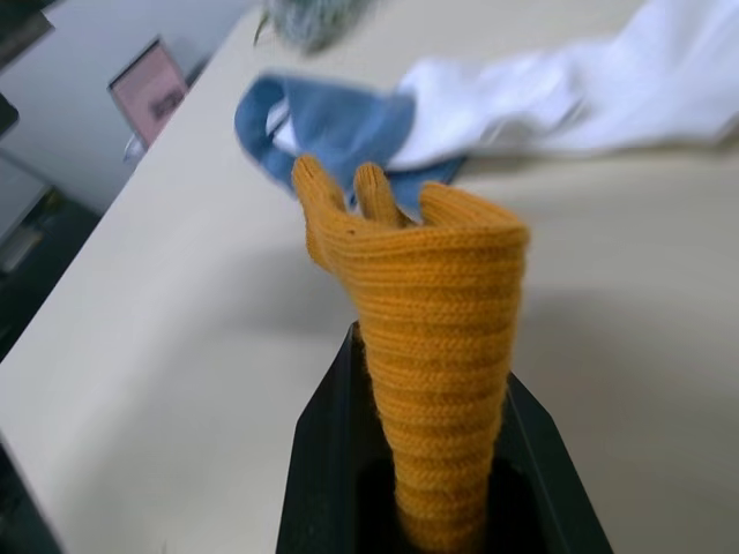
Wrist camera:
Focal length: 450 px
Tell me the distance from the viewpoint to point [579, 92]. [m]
About 0.214 metres.

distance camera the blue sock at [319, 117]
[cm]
About 27.5 centimetres.

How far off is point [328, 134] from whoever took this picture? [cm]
About 27.3 centimetres.

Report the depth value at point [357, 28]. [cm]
About 44.8 centimetres.

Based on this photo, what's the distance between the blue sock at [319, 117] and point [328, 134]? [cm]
About 1.3 centimetres.

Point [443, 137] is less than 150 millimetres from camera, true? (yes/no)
No.

